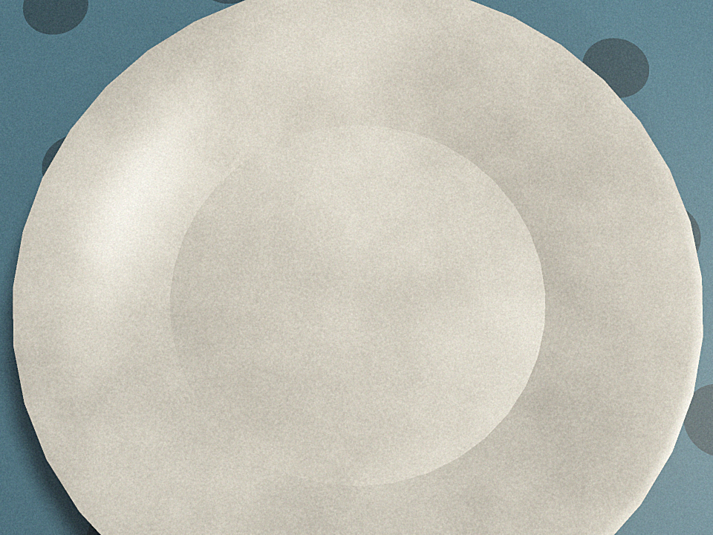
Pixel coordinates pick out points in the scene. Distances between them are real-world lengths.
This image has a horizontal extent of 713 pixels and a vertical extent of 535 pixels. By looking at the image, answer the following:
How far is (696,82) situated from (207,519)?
0.618ft

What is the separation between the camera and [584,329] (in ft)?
0.995

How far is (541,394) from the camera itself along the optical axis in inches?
11.84

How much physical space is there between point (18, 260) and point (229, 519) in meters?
0.089

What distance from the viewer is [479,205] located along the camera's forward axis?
319 millimetres

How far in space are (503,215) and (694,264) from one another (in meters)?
0.053

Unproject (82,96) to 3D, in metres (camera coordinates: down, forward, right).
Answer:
(-0.050, 0.335, -0.081)

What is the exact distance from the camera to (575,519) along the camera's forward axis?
11.10 inches

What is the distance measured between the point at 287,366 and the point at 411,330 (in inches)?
1.39

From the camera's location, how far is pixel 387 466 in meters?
0.297

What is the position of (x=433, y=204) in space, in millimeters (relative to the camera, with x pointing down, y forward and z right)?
(-18, 320, 22)

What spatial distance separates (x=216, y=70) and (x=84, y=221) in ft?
0.188

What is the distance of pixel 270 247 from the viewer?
31.6 cm

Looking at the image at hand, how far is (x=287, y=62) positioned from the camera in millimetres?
325

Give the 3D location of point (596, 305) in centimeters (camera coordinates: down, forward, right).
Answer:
(1.0, 30.4, 6.4)

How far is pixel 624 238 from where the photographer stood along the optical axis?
0.307 meters

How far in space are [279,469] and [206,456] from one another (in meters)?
0.019

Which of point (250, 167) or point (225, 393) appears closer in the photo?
point (225, 393)

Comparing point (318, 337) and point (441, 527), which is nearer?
point (441, 527)

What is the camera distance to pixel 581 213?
0.312 meters
